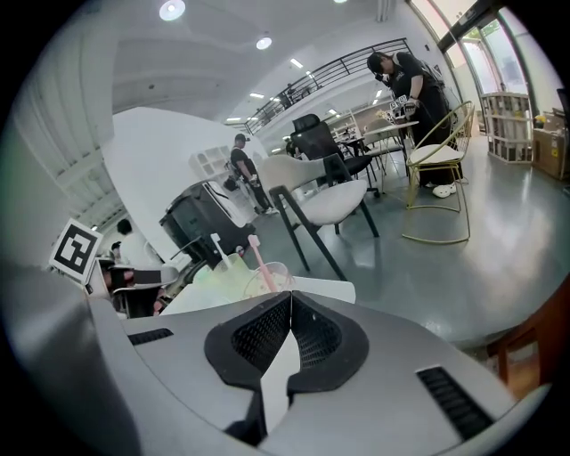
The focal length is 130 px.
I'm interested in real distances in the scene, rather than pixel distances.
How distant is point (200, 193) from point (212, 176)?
1.40m

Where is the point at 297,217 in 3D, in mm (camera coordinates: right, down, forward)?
(32, -53, 701)

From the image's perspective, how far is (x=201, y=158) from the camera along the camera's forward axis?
228.3 cm

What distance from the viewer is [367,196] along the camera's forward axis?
1.40 meters

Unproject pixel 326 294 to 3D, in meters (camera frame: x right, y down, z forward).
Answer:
(0.063, 0.118, 0.220)

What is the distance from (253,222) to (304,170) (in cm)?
198.8

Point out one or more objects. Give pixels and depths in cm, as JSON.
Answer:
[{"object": "pink cup", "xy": [267, 277], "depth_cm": 23.1}]

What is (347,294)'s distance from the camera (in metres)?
0.20

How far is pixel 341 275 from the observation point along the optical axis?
0.64 metres

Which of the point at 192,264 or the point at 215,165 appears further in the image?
the point at 215,165

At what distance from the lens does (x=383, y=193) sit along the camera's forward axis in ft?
4.19

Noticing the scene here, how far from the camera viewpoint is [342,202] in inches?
22.22

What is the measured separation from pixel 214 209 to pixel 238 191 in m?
1.22

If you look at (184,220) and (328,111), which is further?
(328,111)

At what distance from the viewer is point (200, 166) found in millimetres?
2244

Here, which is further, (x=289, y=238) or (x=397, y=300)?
(x=289, y=238)

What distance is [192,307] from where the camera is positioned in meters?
0.38

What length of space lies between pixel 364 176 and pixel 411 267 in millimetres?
1629
